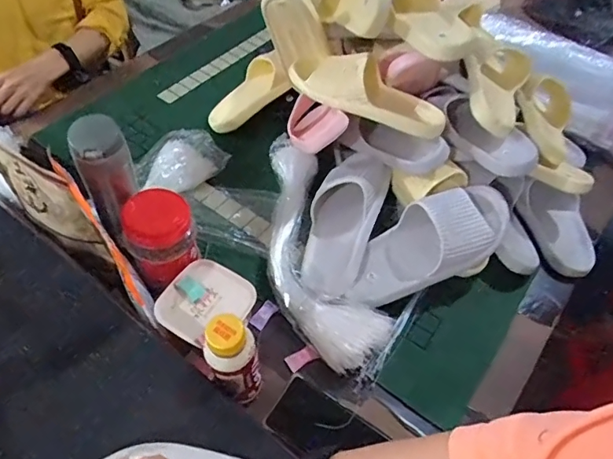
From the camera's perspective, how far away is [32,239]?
24.62 inches

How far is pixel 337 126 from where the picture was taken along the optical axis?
2.455 feet

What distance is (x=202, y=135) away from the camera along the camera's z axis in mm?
872

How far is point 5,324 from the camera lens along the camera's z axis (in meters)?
0.523

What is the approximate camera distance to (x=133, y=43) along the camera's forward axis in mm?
1524

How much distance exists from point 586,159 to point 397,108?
40.4 cm

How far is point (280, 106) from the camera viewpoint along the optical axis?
3.066 ft

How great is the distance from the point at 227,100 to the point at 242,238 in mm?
297

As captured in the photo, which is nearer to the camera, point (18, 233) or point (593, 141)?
point (18, 233)

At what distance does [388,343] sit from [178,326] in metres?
0.278

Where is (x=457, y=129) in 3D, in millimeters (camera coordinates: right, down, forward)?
(248, -164, 787)

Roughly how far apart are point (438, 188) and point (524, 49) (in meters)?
0.616

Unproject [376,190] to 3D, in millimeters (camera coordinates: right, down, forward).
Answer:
(105, -59, 728)

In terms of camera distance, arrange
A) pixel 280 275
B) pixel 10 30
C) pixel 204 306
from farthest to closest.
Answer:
pixel 10 30, pixel 280 275, pixel 204 306

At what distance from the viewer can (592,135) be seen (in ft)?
3.053

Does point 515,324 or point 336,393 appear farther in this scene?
point 515,324

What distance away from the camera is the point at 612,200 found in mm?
1005

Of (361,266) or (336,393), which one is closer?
(336,393)

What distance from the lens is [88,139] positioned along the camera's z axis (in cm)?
58.0

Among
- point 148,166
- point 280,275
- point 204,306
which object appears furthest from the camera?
point 148,166

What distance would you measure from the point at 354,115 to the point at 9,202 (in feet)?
1.674

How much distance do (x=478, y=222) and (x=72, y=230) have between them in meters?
0.548

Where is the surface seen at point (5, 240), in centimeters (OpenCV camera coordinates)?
(-38.8, 1.4, 62.1)
